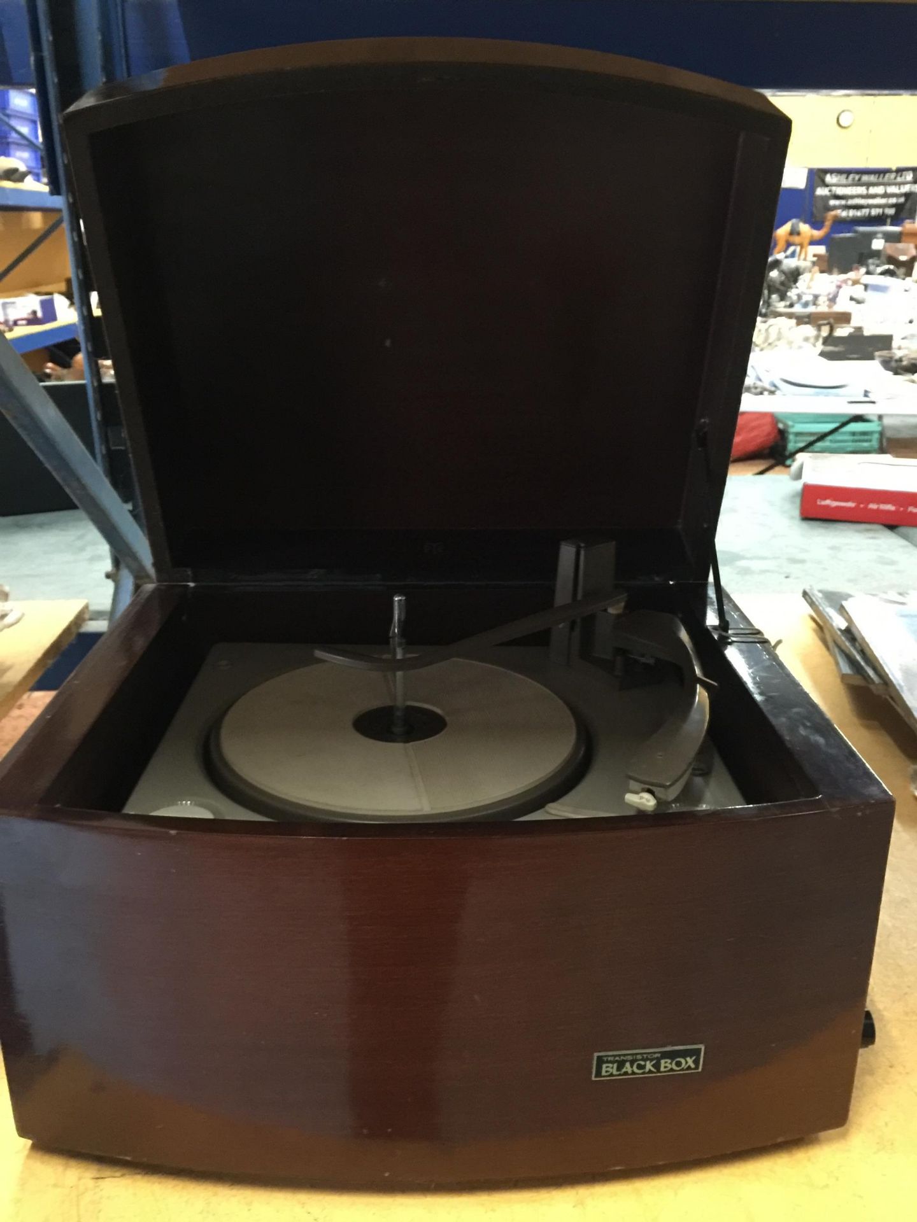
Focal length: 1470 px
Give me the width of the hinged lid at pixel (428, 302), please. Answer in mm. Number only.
400
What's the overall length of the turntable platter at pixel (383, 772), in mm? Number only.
210
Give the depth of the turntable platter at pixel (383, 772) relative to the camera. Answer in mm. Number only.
810
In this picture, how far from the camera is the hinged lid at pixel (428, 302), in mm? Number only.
907
